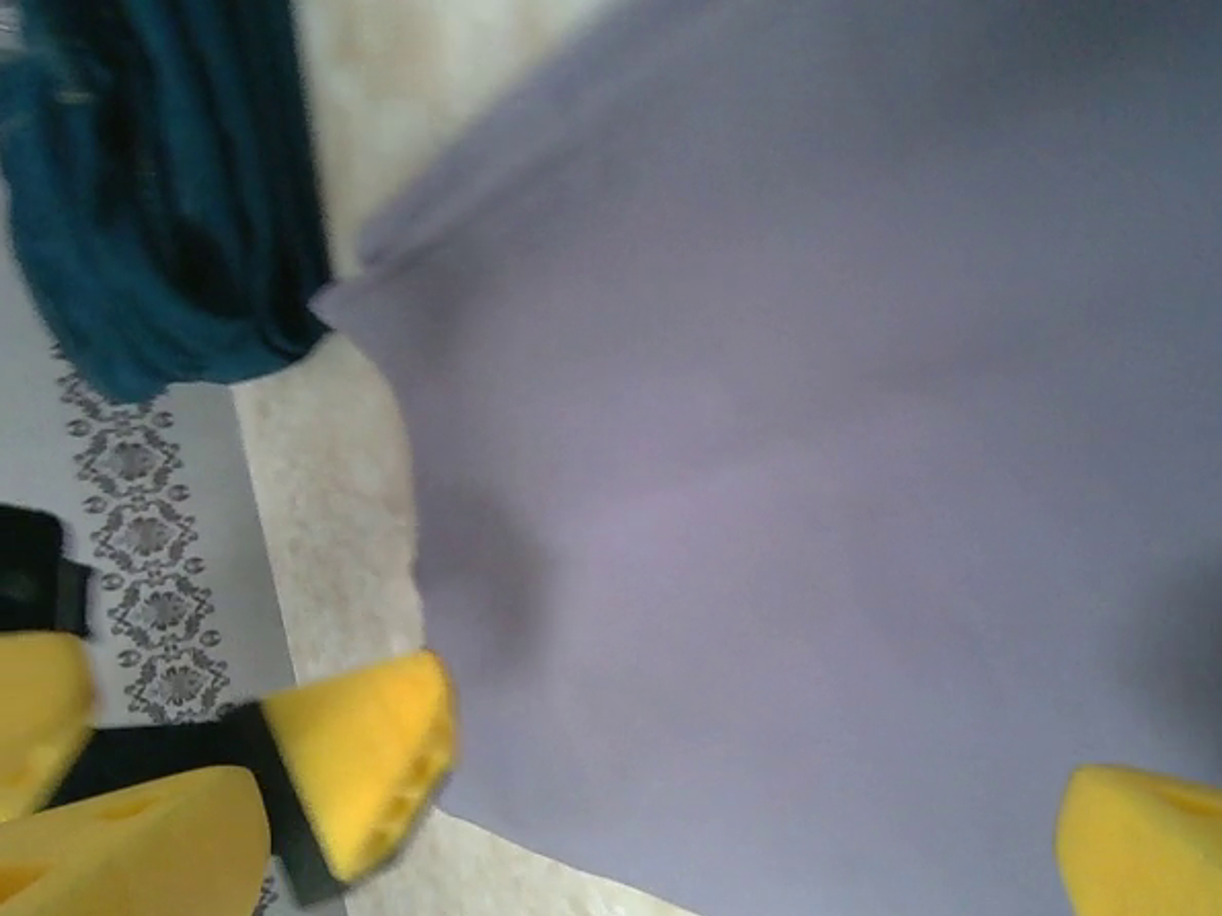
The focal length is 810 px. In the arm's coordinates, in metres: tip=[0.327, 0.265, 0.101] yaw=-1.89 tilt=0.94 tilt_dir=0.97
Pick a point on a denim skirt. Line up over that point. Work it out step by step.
Denim skirt: at (165, 206)
Going straight down, the gripper lands at: (1039, 631)
Error right in the picture ≈ -0.374 m
Error up in the picture ≈ 0.106 m
Picture right, in the arm's axes = (cos(yaw), sin(yaw)) = (cos(-1.89), sin(-1.89)) = (-0.314, -0.949)
Picture up, in the arm's axes = (-sin(yaw), cos(yaw)) = (0.949, -0.314)
Move = error right × picture right + error up × picture up = -0.374 × (-0.314, -0.949) + 0.106 × (0.949, -0.314) = (0.218, 0.322) m
Target = tip + move = (0.327, 0.265) + (0.218, 0.322) = (0.545, 0.587) m
Length of the move = √(0.218² + 0.322²) = 0.389 m
Lined up before the move (within 0.02 m)? 0.389 ≥ 0.02, so no
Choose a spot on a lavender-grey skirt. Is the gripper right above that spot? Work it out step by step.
Lavender-grey skirt: at (863, 473)
Going straight down, the gripper lands at: (1039, 631)
Error right in the picture ≈ -0.039 m
Error up in the picture ≈ 0.023 m
Picture right, in the arm's axes = (cos(yaw), sin(yaw)) = (cos(-1.89), sin(-1.89)) = (-0.314, -0.949)
Picture up, in the arm's axes = (-sin(yaw), cos(yaw)) = (0.949, -0.314)
Move = error right × picture right + error up × picture up = -0.039 × (-0.314, -0.949) + 0.023 × (0.949, -0.314) = (0.034, 0.030) m
Target = tip + move = (0.327, 0.265) + (0.034, 0.030) = (0.361, 0.295) m
Length of the move = √(0.034² + 0.030²) = 0.045 m
Lined up (within 0.02 m)? 0.045 ≥ 0.02, so no
